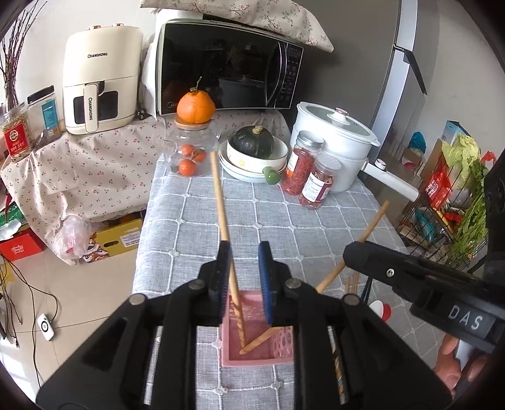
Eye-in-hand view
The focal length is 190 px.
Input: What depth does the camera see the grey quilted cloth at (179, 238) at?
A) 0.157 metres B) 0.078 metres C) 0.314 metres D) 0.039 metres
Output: C) 0.314 metres
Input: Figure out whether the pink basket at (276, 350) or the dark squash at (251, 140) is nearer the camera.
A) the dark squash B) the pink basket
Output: B) the pink basket
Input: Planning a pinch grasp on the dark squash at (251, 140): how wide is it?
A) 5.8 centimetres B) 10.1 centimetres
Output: B) 10.1 centimetres
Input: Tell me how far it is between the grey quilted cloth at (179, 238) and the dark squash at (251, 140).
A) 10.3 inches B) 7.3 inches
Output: A) 10.3 inches
